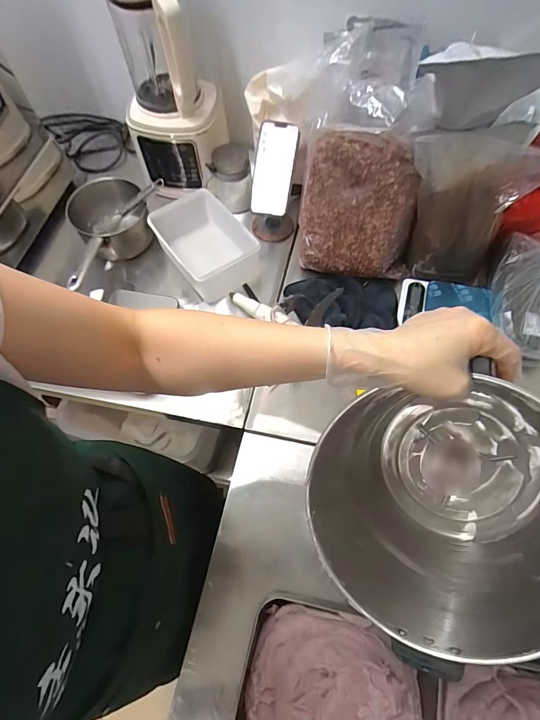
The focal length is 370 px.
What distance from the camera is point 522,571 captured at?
37.2cm

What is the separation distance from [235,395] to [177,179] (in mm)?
538

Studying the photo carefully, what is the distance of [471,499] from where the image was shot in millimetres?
501

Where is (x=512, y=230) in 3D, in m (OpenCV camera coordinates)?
(0.484, -0.245, 0.753)

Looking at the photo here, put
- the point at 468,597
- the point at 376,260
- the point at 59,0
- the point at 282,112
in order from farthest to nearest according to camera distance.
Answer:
the point at 59,0, the point at 282,112, the point at 376,260, the point at 468,597

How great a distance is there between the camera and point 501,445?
48.9 cm

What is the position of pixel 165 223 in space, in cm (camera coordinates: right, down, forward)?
(-21.7, -27.3, 83.3)

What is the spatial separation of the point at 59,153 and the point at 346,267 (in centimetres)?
78.5

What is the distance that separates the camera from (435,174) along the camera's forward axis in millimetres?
683

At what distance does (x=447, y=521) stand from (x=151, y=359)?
0.484m

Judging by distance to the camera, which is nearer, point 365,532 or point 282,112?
point 365,532

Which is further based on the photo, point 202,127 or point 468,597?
point 202,127

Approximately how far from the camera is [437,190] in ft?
2.322

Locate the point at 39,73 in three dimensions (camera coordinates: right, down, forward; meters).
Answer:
(-0.564, -0.687, 1.046)

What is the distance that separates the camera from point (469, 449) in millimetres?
510

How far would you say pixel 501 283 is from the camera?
0.680 m

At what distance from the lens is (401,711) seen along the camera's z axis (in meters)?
0.379

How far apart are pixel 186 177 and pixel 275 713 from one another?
0.980 m

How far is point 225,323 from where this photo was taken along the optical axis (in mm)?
329

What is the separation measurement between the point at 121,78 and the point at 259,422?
903 mm

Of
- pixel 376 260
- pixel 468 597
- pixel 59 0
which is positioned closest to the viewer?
pixel 468 597

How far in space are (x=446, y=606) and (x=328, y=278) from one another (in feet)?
1.982

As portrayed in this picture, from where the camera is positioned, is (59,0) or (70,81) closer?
(59,0)
